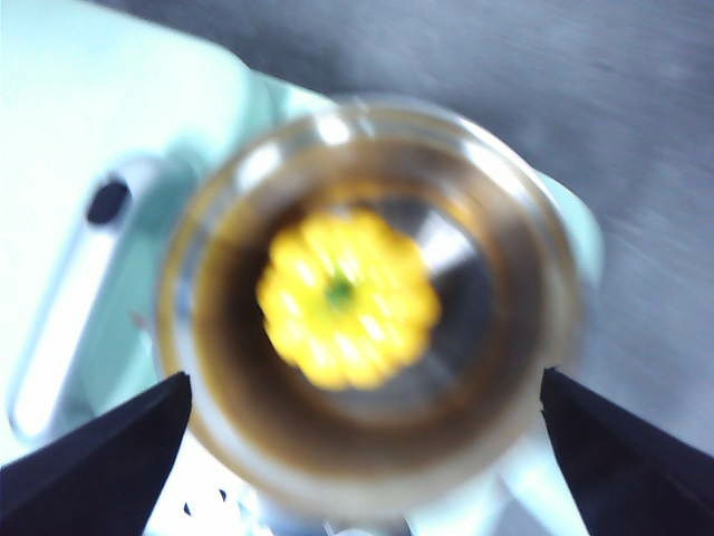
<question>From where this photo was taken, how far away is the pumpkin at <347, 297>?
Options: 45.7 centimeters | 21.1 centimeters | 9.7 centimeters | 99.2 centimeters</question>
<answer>21.1 centimeters</answer>
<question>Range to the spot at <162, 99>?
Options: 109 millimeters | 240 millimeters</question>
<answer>240 millimeters</answer>
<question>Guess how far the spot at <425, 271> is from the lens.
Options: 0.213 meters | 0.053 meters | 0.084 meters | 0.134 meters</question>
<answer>0.213 meters</answer>
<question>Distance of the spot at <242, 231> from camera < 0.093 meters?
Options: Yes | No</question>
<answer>No</answer>
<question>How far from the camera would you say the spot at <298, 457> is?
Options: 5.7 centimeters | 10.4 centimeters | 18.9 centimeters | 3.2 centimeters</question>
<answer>18.9 centimeters</answer>
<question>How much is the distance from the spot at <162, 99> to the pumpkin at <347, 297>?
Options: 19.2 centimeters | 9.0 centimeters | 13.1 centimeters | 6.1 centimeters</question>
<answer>13.1 centimeters</answer>
